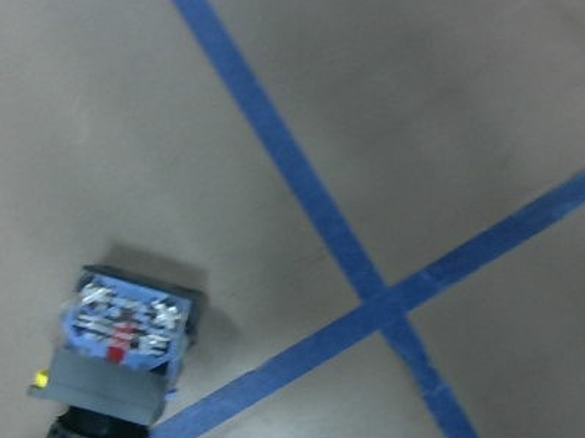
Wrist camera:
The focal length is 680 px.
So how far away from us is pixel x=155, y=368 in this picture in inches? Just the number.
7.8
What's the distance between pixel x=274, y=71 and pixel x=522, y=78 in inches? Just the number.
3.3
How far off is pixel x=510, y=130 from whoever took this picture in inches? Just the number.
8.9
Farther one, pixel x=63, y=369 or pixel x=274, y=71?
pixel x=274, y=71
Is pixel x=297, y=371 more than 4 inches from where the picture was taken?
yes
Pixel x=257, y=372 is how far from the camera in inches? Just the number.
8.9
Between pixel x=257, y=372 and pixel x=297, y=371, how far is it in inches? Just the number.
0.5
